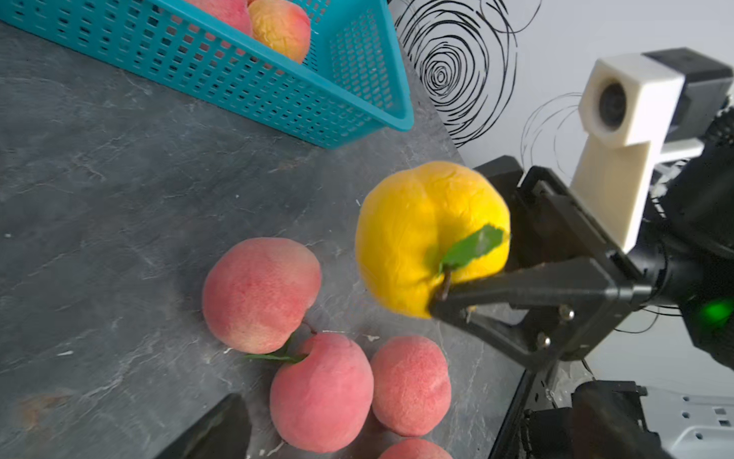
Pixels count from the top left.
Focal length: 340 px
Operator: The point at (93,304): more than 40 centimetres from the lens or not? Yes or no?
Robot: no
